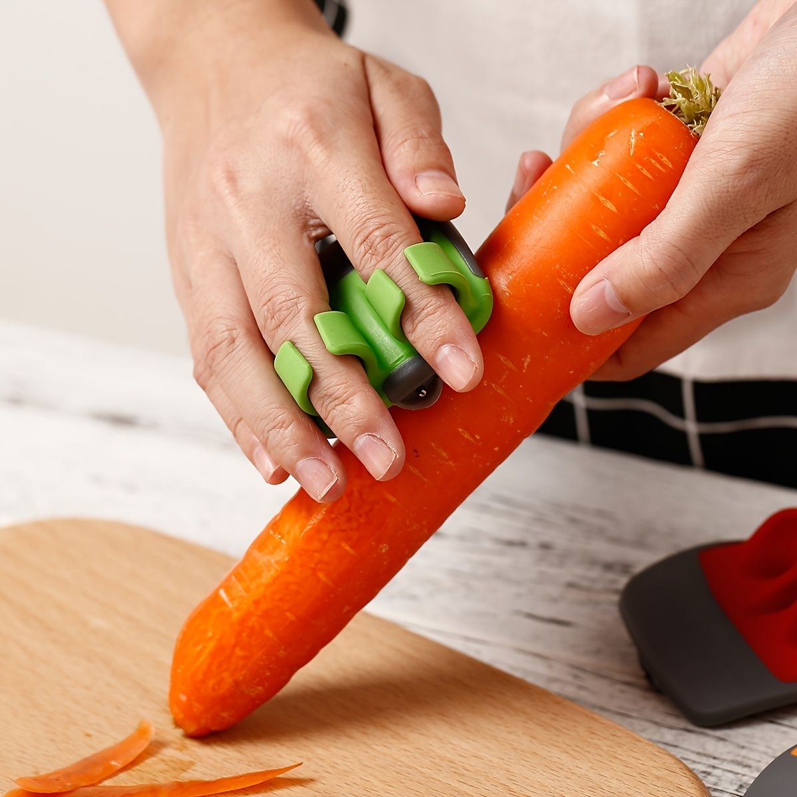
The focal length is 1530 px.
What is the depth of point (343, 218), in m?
0.44
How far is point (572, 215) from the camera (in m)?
0.46
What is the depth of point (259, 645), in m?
0.48
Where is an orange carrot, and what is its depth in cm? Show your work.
Location: (442, 434)
Edge pixels: (194, 734), (681, 123)
Span in the image = sqrt((681 - 194)^2 + (734 - 123)^2) = 781 px
Actual span ≈ 24.0 cm
Distance from the camera = focal length * actual span / span in the image = 1530 * 24.0 / 781 = 47.0 cm
